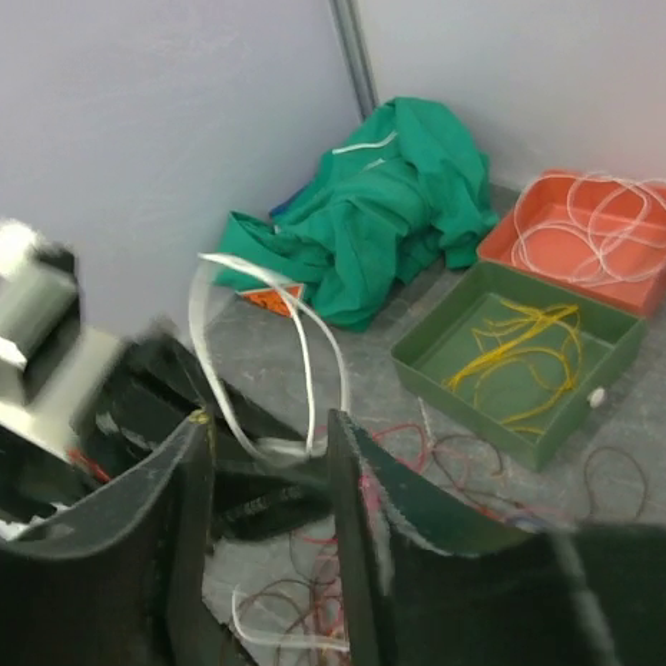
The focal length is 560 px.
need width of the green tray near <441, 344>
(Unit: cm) 20.9 cm.
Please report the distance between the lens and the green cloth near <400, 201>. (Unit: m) 0.710 m.
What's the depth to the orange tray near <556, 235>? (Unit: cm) 74.5 cm.
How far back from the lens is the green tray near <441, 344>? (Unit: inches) 27.6 in.
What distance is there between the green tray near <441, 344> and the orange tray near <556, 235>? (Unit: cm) 22.7 cm.
